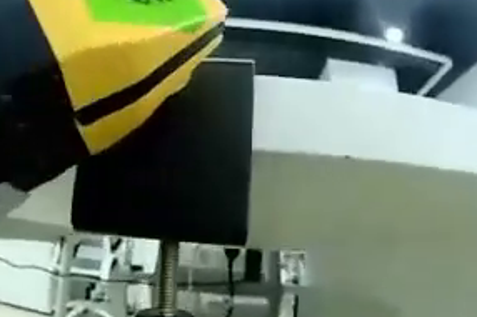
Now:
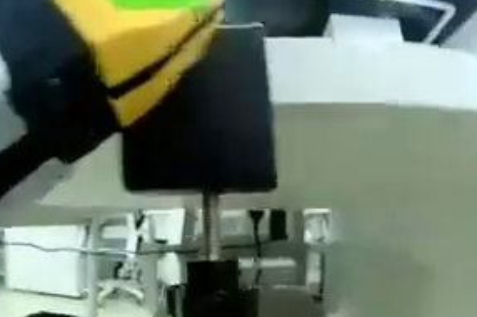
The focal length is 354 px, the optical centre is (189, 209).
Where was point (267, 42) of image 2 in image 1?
[258, 80]
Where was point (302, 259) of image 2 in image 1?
[276, 299]
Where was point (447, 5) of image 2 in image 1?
[445, 59]
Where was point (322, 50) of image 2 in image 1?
[315, 94]
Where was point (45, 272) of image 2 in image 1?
[16, 285]
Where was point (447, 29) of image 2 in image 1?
[443, 82]
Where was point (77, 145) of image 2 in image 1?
[34, 172]
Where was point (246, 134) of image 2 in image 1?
[222, 179]
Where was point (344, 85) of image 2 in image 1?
[335, 134]
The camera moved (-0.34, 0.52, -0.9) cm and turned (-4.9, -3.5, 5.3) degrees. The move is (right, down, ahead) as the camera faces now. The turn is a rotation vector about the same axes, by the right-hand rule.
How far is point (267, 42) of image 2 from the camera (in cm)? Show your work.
Same point in image 1: (258, 80)
Lens distortion: too large to triangulate
Depth ≈ 10.7 cm
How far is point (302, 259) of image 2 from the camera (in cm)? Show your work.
Same point in image 1: (276, 299)
Lens distortion: too large to triangulate
Depth ≈ 130.0 cm
